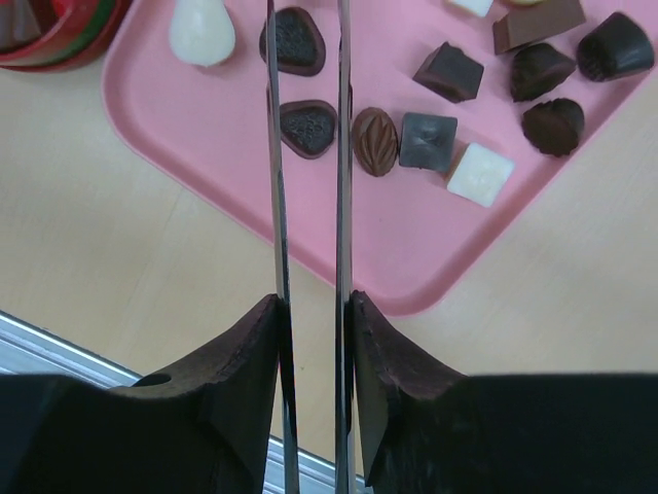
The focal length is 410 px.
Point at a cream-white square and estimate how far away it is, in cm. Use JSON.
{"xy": [483, 172], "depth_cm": 20.8}
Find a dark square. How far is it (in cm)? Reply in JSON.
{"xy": [428, 134], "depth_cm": 20.0}
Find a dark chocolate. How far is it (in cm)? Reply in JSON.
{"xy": [618, 50], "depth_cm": 18.0}
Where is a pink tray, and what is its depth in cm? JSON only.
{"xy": [195, 120], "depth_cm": 21.5}
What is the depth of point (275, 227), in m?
0.233
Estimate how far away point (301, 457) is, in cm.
29.9
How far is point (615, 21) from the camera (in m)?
0.182
